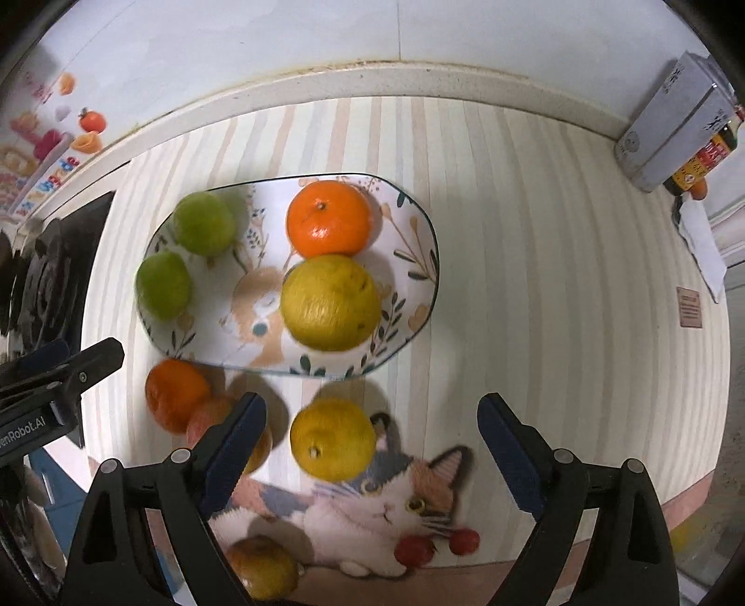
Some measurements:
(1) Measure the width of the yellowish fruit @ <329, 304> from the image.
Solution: 2.3 inches
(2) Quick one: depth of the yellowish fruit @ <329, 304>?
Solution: 6.1 inches
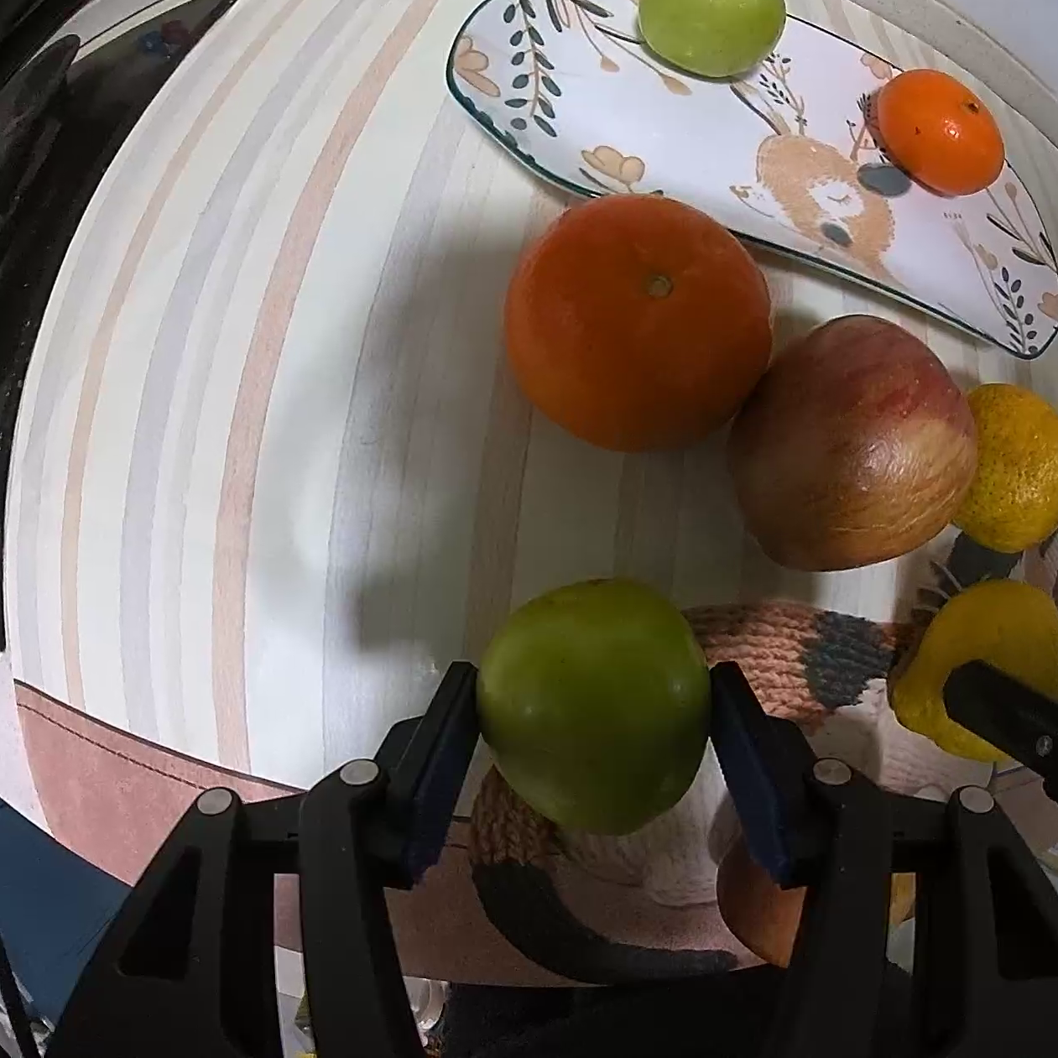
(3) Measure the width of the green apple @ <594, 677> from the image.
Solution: 1.9 inches
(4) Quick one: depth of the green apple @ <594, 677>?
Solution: 3.7 inches
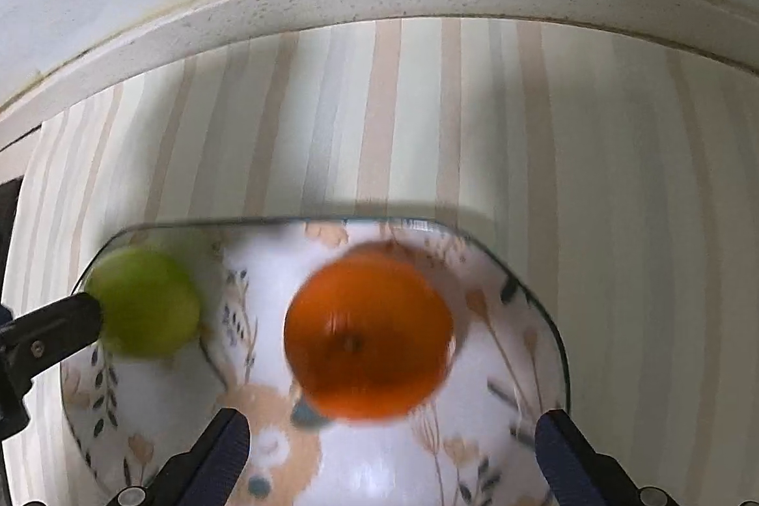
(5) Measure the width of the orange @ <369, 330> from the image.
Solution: 2.3 inches
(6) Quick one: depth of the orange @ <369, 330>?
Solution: 5.0 inches
